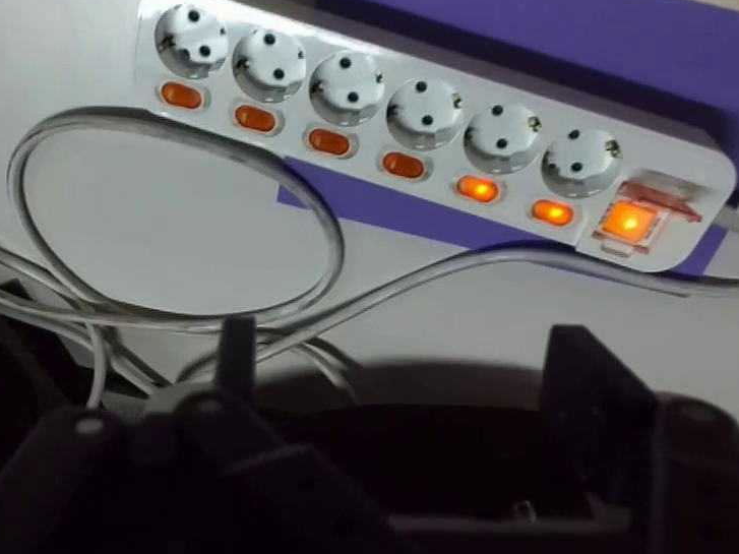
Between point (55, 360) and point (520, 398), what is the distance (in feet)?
1.131

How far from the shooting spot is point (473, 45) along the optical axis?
1.345 ft

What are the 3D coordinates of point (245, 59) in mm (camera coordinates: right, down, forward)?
(-67, -117, 396)

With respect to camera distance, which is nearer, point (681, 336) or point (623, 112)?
point (623, 112)

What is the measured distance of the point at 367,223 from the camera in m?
0.469

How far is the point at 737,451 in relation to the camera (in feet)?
0.391

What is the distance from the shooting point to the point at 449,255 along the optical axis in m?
0.482

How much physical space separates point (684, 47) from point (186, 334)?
353 millimetres

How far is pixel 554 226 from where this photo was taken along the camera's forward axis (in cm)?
42.1

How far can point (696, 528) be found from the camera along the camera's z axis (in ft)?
0.305

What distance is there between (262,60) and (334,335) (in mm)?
203

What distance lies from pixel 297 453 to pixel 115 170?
40.1cm

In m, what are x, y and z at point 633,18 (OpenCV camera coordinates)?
(0.132, -0.131, 0.401)

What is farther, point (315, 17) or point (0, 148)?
point (0, 148)

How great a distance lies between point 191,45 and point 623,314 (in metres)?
0.313

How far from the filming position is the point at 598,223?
16.59 inches

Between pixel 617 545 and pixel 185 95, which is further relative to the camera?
pixel 185 95

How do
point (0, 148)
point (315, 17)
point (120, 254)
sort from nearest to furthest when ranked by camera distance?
1. point (315, 17)
2. point (0, 148)
3. point (120, 254)

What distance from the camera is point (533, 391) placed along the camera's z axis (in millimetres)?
536

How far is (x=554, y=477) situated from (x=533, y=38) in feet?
0.909

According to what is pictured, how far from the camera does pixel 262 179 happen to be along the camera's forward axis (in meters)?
0.458

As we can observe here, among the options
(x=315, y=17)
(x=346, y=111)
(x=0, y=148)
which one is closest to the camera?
(x=315, y=17)

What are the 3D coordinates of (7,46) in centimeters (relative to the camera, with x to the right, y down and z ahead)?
(-21.5, -13.8, 41.9)
